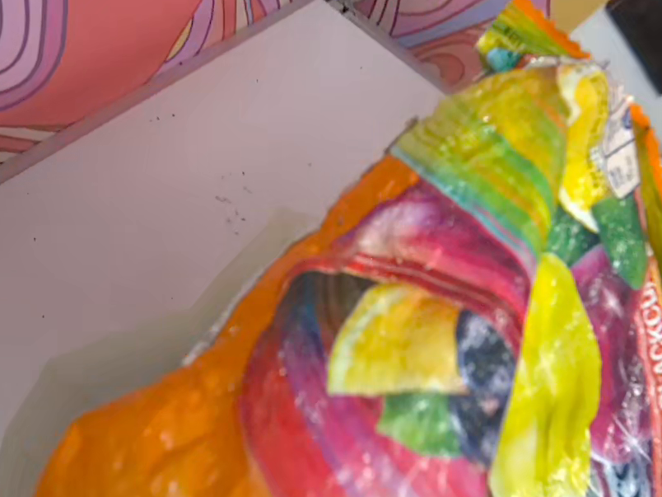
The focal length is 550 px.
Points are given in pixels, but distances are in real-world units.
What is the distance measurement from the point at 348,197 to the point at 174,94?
593 millimetres

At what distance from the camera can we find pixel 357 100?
2.180ft

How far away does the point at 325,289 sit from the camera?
7.9 cm

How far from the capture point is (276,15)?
0.74 meters

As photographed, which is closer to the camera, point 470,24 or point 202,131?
point 202,131

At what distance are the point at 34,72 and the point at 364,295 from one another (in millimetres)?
589

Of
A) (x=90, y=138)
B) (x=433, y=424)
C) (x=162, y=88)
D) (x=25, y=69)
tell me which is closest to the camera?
(x=433, y=424)

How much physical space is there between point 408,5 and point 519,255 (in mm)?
732

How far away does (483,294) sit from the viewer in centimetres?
7.7

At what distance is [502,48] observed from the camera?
4.81 inches

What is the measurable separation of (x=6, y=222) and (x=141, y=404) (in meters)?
0.54

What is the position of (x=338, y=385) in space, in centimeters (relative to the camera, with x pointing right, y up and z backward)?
(0.1, -1.6, -7.0)

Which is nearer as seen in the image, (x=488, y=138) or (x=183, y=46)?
(x=488, y=138)

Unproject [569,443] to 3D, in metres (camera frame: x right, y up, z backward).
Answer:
(0.044, -0.033, -0.100)

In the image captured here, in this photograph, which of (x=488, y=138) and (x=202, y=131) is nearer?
(x=488, y=138)

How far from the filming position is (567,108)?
0.10 m

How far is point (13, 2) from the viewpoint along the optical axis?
50.2 cm

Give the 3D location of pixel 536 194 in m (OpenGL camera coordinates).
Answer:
(0.035, 0.009, -0.093)

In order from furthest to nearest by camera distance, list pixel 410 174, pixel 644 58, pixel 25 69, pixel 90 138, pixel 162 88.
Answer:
pixel 162 88
pixel 90 138
pixel 25 69
pixel 644 58
pixel 410 174

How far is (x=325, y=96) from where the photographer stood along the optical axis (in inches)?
26.09

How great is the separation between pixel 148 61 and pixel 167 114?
7.6 cm

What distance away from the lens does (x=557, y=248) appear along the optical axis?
0.332 ft

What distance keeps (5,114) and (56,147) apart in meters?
0.06
